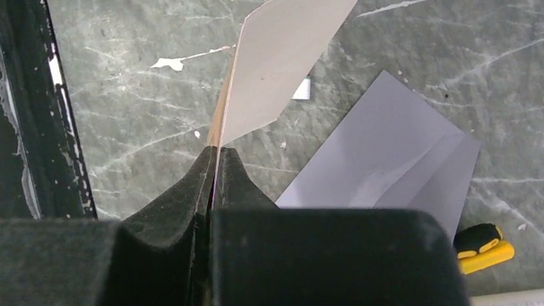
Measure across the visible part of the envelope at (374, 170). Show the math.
True size ≈ 16.7 cm
Edge pixels: (329, 135), (454, 233)
Apparent size = √((454 − 329)² + (233 − 135)²) = 159 px
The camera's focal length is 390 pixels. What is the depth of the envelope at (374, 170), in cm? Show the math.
Depth = focal length × true size / apparent size = 390 × 16.7 / 159 = 41.0 cm
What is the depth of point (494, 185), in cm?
41.0
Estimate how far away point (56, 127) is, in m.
0.44
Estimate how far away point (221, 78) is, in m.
0.43
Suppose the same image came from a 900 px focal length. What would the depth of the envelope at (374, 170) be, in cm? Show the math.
Depth = focal length × true size / apparent size = 900 × 16.7 / 159 = 94.5 cm
